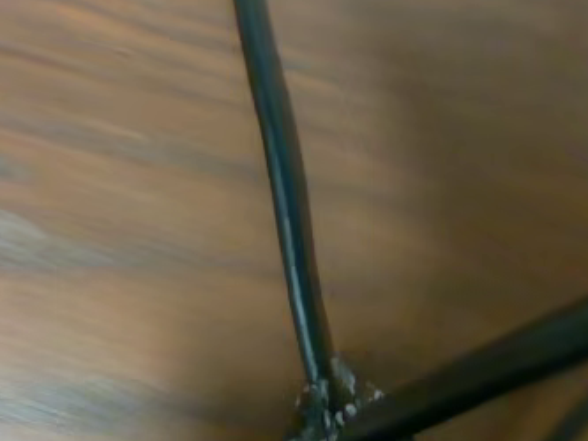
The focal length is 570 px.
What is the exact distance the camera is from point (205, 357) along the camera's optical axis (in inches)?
3.87

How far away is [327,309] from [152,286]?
3.1 cm

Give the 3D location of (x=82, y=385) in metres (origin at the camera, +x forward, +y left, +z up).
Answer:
(0.095, 0.034, -0.027)

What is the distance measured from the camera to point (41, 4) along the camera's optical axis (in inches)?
4.27

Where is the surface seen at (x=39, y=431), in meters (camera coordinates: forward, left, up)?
(0.092, 0.040, -0.034)

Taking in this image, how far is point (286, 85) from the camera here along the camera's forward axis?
4.39 inches

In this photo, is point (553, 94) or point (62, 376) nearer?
point (62, 376)

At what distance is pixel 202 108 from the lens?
108 millimetres

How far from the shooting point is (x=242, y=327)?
0.100 metres

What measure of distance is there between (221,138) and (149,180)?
0.015 m

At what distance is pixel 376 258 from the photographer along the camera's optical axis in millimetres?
106

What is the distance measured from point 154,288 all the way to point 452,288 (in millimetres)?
54

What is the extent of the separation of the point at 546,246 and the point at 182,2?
0.280ft

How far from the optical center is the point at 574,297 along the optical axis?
0.109 meters

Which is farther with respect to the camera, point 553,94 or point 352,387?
point 553,94

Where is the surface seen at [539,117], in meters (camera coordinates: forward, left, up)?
(0.117, -0.051, 0.022)

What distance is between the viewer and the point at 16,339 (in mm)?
95

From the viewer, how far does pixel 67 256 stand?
0.325 ft

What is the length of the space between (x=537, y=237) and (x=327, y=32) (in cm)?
5.8

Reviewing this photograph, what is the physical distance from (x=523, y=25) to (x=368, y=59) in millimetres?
37
